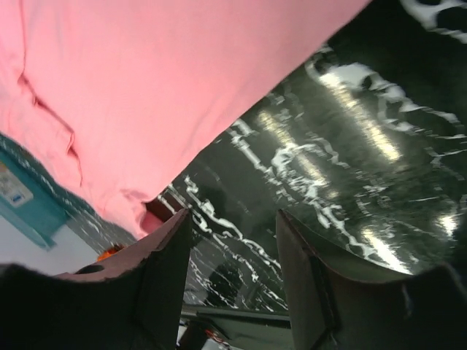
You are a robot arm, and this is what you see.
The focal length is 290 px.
How far across, left or right, is the pink cloth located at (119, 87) from the jaws in meters? A rough figure will do. Return JSON. Count right as positive. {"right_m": -0.11}
Robot, how far forward along the approach axis is the pink cloth from your fingertips in meters? A rough figure will do. Return JSON. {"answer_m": 0.16}
